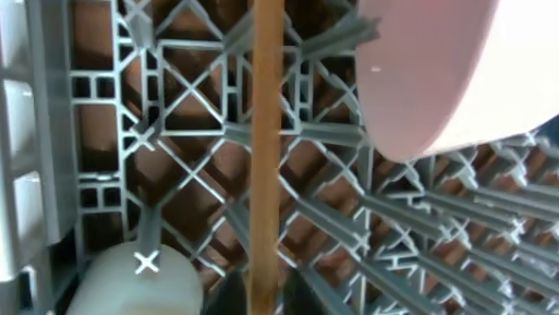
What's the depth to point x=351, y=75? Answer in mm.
256 mm
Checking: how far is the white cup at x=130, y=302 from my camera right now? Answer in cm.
16.0 cm
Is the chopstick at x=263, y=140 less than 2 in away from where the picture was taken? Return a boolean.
false
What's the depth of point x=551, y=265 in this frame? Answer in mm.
320 mm
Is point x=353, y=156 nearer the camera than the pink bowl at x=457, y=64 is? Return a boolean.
false
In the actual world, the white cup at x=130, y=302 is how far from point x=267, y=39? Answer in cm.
13.7 cm
